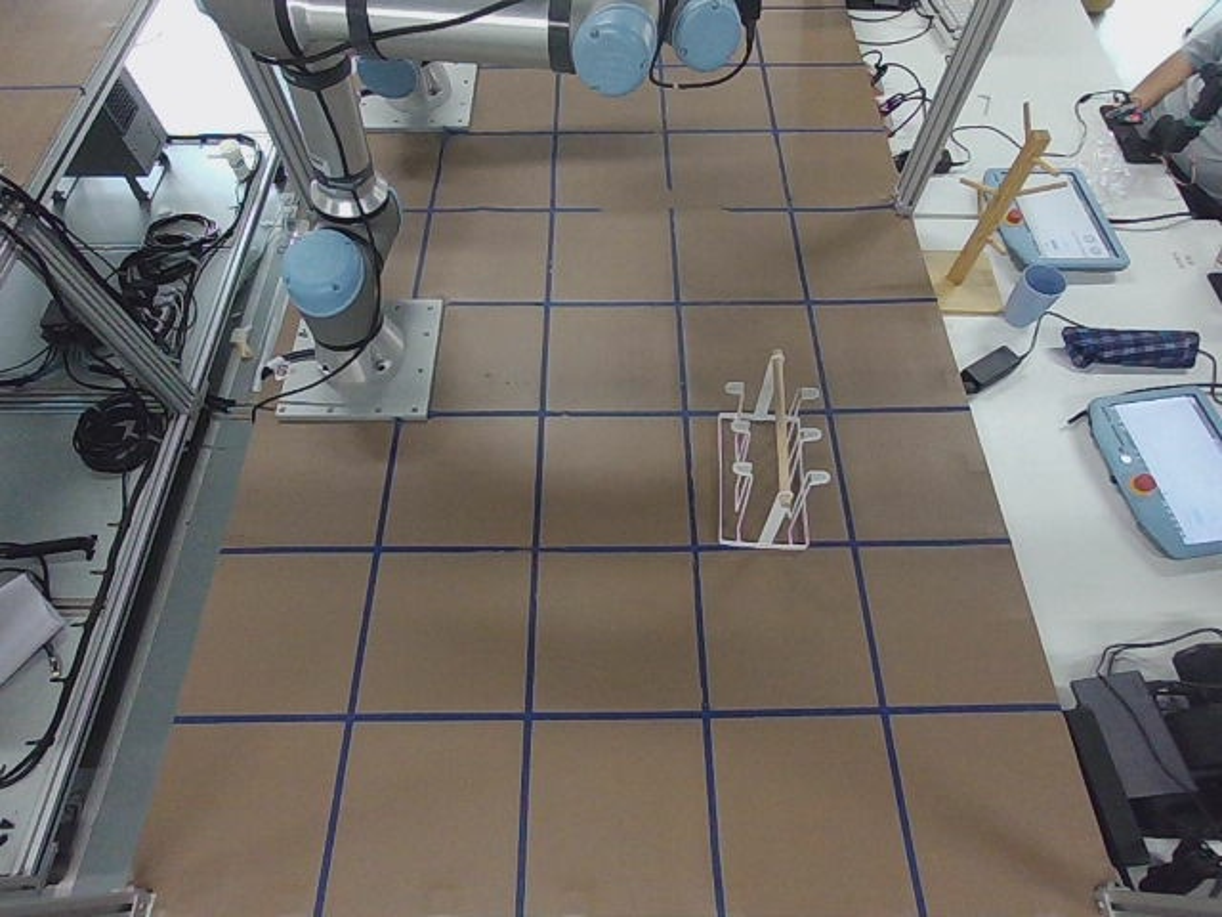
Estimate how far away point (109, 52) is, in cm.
166.3
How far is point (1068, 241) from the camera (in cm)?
143.6
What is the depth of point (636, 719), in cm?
94.4
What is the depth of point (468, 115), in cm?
155.6
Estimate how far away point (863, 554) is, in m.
1.053
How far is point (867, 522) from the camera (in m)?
1.082
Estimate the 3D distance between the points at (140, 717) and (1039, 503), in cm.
201.2
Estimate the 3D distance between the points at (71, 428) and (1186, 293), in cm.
267.7
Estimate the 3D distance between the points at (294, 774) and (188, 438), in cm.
137.7
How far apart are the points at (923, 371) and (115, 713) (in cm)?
197.1
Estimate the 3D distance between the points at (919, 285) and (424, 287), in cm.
92.3
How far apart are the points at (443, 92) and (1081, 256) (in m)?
1.380
